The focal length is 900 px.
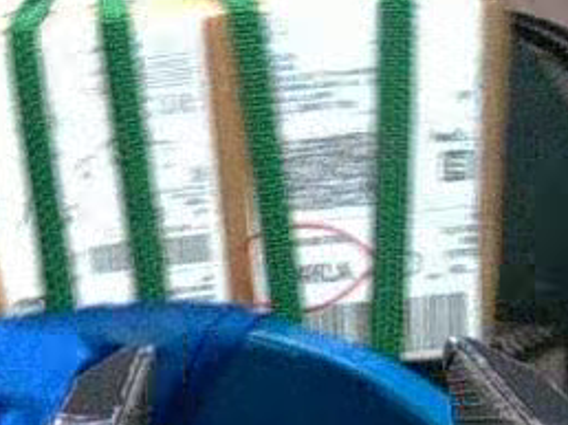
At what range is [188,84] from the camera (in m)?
0.369

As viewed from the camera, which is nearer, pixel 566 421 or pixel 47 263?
pixel 566 421

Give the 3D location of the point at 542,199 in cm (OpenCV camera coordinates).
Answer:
(13.7, -0.7, 49.5)

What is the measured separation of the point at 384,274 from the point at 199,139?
0.327ft

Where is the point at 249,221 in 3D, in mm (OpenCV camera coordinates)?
(-15, 4, 385)

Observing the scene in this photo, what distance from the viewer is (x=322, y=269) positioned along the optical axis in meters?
0.393

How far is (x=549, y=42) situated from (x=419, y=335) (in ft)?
1.437

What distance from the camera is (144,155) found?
374 mm

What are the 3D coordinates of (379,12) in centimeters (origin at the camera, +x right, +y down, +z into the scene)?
(3.8, -8.0, 37.2)

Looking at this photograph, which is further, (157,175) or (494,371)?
(157,175)

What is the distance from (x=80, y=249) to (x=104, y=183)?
3.1 centimetres

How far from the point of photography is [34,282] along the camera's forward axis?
38.1 centimetres

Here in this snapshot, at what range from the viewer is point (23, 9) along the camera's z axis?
0.377 meters

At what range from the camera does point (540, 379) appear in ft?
0.320

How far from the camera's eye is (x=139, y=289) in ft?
1.267

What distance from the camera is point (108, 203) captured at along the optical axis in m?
0.377

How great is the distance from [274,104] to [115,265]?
96mm

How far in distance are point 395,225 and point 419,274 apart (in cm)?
2.5

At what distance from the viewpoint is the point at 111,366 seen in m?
0.097

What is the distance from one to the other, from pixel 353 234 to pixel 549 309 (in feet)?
0.567

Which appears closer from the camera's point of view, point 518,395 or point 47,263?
point 518,395
